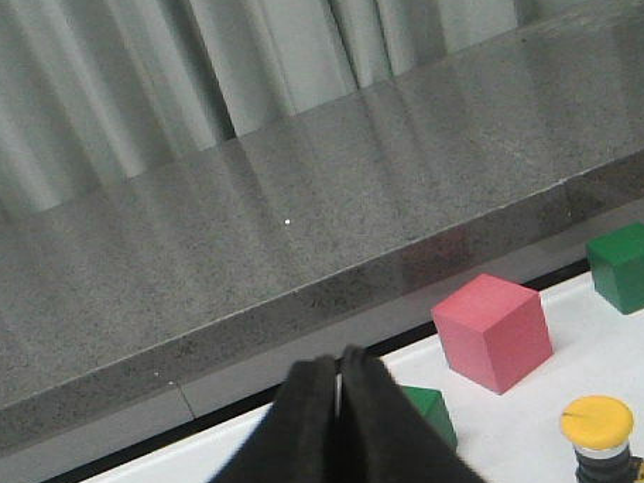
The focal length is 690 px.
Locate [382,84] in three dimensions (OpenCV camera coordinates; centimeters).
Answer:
(9.6, -25.1, 110.9)

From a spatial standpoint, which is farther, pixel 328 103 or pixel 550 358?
pixel 328 103

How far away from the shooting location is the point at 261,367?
59.3 centimetres

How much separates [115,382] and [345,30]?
727 millimetres

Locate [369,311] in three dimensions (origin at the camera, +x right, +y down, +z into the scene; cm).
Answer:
(4.0, 5.9, 58.3)

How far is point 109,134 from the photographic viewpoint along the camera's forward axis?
42.45 inches

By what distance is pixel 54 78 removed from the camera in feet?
3.487

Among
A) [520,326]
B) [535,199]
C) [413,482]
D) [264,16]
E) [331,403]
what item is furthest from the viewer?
[264,16]

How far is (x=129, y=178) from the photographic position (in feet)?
3.632

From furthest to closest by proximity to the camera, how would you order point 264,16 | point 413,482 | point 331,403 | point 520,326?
point 264,16
point 520,326
point 331,403
point 413,482

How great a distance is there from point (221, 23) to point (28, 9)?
27.0 cm

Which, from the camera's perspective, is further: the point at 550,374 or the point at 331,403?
the point at 550,374

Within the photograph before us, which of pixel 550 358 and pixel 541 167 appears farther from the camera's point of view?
pixel 541 167

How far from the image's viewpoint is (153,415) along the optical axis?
1.956 feet

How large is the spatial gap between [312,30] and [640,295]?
70.4 centimetres

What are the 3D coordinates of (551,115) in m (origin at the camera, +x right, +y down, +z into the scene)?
(0.240, -0.132, 0.728)

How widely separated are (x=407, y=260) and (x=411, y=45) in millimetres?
660

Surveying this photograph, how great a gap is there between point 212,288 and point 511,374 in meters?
0.270

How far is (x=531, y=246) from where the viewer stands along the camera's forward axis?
1.920ft

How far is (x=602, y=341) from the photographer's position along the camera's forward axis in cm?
53.1

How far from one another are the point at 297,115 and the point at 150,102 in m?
0.230

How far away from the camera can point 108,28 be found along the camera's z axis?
104.6cm

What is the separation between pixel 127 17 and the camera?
1048 millimetres
